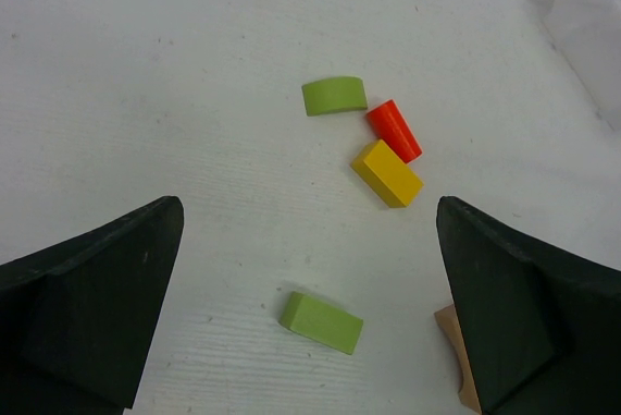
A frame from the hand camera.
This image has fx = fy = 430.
Tell me: which way should the gripper move sideways to line up with the small red block @ 394,131, left or right? Right.
Is the curved green block @ 334,95 close enough for the gripper's fingertips, given they can travel 0.5 metres at most? Yes.
In reach or out of reach: with a 0.1 metres straight-line reach from the fingertips, is the yellow block @ 387,172 within reach? No.
